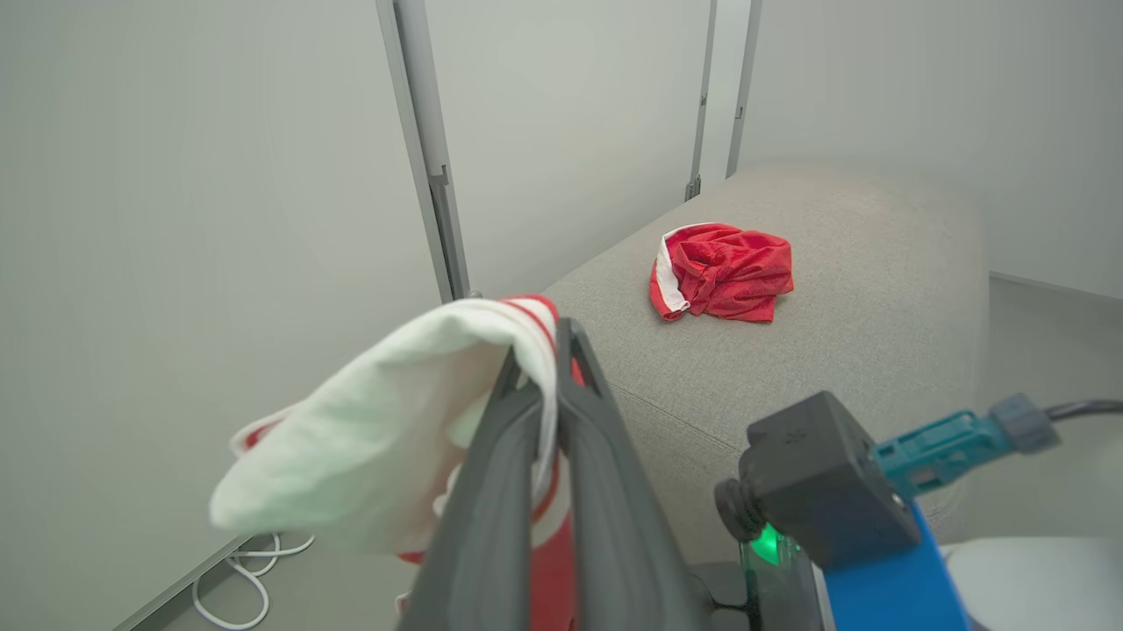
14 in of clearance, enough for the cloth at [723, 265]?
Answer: Yes.
